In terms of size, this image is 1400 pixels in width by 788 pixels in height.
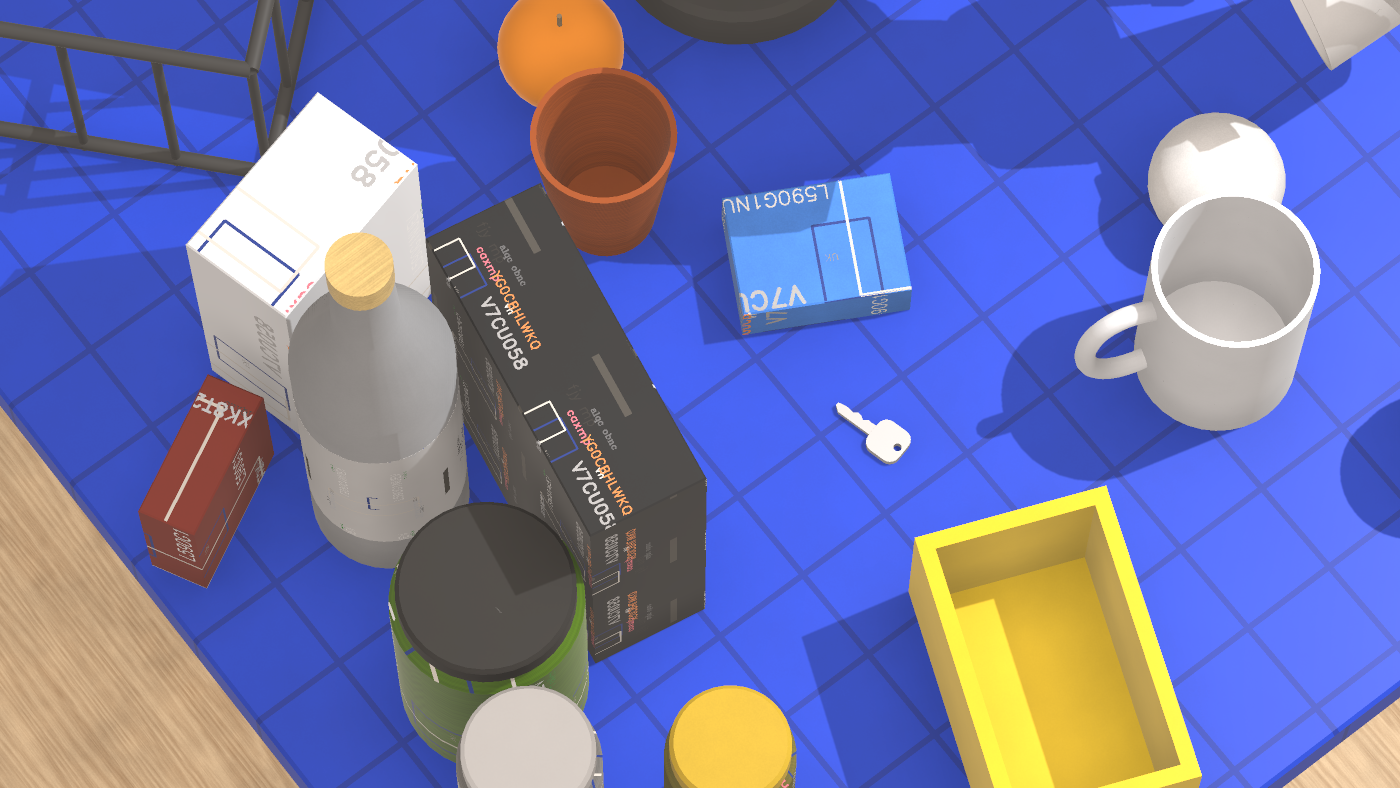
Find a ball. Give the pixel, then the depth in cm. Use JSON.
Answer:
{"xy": [1213, 162], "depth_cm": 282.7}

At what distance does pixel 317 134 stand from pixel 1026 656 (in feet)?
1.383

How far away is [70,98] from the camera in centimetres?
283.7

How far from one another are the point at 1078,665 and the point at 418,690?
1.064 ft

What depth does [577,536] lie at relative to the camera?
2.667 metres

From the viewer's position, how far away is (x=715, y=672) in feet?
9.207

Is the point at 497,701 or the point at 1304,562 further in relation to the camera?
the point at 1304,562

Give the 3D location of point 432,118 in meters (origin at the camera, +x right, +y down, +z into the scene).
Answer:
(-0.132, -0.136, 2.905)

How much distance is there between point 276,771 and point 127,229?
912 millimetres

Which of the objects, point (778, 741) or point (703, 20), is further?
point (703, 20)

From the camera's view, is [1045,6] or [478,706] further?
[1045,6]

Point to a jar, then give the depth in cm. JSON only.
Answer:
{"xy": [484, 616], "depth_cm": 266.1}

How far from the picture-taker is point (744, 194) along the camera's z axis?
289.2cm

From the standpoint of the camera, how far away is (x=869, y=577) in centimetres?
282.3

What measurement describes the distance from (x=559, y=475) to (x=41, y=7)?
0.450 metres

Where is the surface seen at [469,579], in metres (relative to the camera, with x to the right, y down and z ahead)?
(-0.104, 0.084, 2.667)

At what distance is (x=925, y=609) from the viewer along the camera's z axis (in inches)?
109.31

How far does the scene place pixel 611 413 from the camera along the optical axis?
8.699ft

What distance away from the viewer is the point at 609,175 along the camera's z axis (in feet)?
9.483
